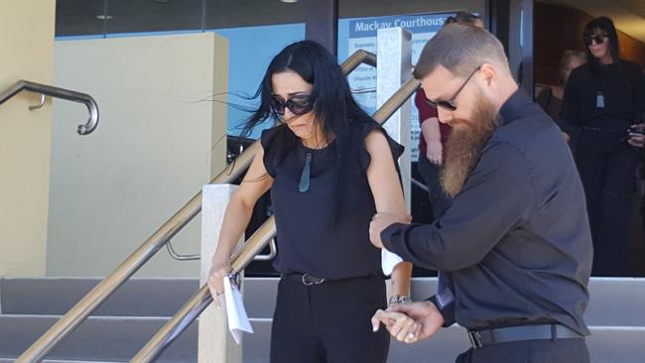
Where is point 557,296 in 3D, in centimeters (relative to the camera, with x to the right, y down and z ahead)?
(47, 23, 206)

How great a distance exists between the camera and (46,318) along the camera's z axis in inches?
190

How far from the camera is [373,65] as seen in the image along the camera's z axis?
16.8ft

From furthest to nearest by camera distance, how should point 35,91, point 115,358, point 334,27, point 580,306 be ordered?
point 334,27
point 35,91
point 115,358
point 580,306

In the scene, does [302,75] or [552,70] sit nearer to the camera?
[302,75]

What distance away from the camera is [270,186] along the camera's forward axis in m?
2.97

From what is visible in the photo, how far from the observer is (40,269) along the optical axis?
229 inches

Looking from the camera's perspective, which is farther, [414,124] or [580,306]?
[414,124]

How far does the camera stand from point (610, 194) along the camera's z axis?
5723mm

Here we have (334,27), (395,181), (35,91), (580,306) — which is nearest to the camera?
(580,306)

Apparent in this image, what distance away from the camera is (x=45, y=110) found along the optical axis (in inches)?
232

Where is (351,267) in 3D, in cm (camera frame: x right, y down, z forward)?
(8, 22, 266)

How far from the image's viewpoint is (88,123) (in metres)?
5.64

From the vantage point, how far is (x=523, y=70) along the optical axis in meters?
6.63

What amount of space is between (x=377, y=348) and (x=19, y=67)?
12.2 ft

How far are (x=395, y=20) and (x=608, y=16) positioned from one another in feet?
4.98

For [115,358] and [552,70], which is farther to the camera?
[552,70]

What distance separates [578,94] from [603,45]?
320 mm

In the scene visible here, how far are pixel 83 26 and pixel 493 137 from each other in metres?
7.03

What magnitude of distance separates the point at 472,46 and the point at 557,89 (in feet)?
15.3

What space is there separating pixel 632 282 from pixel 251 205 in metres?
2.07

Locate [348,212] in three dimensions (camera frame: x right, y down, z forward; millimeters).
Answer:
(69, 82, 2695)

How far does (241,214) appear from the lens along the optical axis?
3041 mm
